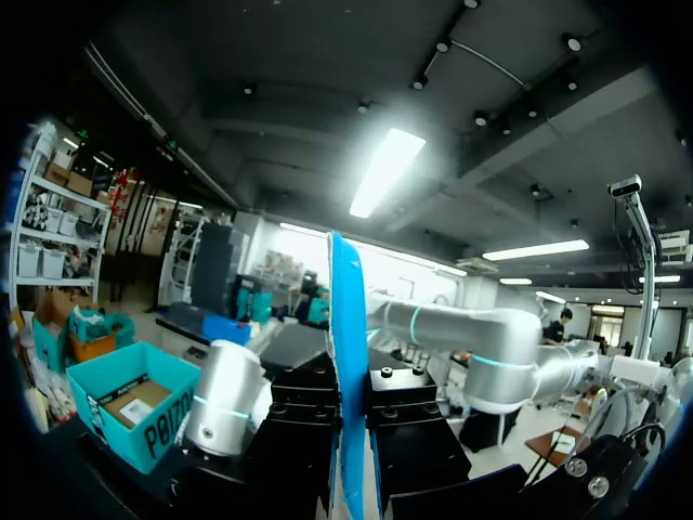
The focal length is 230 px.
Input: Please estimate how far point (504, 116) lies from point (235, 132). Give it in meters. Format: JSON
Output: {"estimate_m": 3.42}
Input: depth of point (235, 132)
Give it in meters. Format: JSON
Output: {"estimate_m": 2.65}
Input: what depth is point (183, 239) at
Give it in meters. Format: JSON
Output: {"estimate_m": 3.30}
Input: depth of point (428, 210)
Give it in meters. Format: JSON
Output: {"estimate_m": 3.24}
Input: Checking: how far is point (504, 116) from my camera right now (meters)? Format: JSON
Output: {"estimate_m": 1.38}
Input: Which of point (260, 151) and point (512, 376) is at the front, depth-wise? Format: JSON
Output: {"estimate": "point (512, 376)"}
